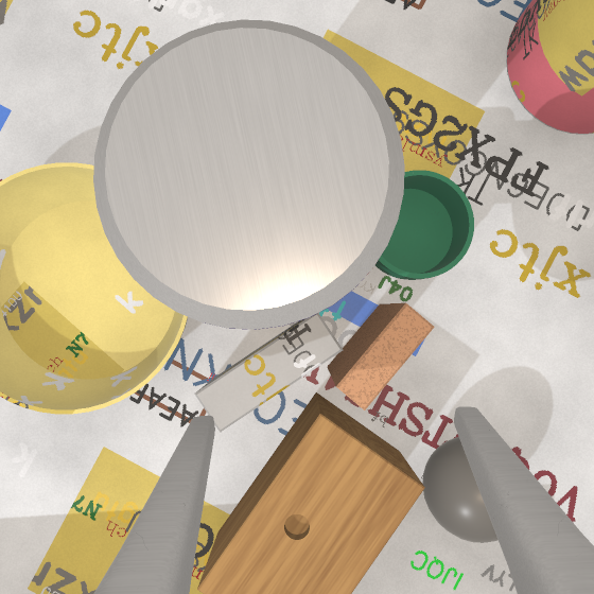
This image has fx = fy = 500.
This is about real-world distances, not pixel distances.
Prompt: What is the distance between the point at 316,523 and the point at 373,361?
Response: 0.062 m

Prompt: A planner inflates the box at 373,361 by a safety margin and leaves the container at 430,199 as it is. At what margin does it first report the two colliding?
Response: 0.013 m

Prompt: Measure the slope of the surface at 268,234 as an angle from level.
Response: 0 degrees

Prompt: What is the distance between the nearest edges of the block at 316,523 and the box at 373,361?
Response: 0.011 m

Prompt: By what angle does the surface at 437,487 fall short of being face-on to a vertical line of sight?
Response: 63 degrees

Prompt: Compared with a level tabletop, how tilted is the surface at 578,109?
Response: 90 degrees

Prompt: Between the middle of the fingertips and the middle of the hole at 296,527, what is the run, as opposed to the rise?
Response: 0.044 m

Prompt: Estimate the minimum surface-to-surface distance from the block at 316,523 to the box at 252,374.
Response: 0.014 m

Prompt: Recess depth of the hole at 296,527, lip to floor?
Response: 0.004 m

